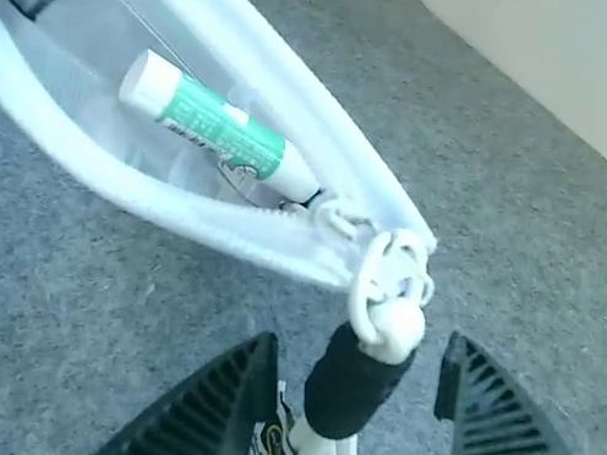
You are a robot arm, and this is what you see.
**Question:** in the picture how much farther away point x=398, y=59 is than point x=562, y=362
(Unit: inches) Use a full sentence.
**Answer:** Point x=398, y=59 is farther from the camera than point x=562, y=362 by 7.8 inches.

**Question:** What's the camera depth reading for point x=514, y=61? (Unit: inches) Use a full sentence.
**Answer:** Relative to the camera, point x=514, y=61 sits at a depth of 19.8 inches.

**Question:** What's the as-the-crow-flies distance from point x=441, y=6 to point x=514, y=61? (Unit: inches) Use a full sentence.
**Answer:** A straight line from point x=441, y=6 to point x=514, y=61 would be 4.2 inches long.

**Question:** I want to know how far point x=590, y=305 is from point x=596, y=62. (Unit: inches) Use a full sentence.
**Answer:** The distance separating point x=590, y=305 and point x=596, y=62 is roughly 9.0 inches.

